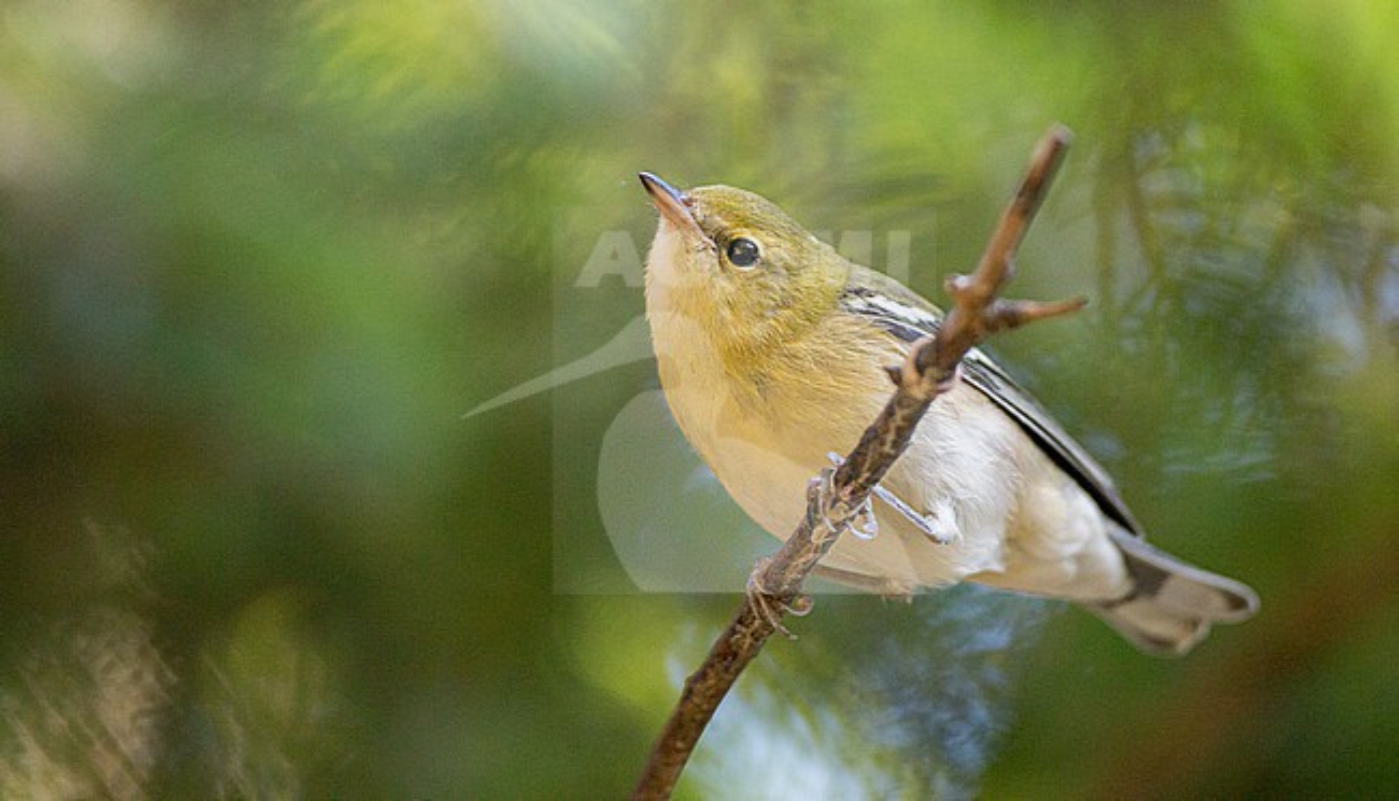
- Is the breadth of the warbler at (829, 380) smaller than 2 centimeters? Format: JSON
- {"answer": false}
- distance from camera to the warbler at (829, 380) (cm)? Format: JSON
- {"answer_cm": 32}
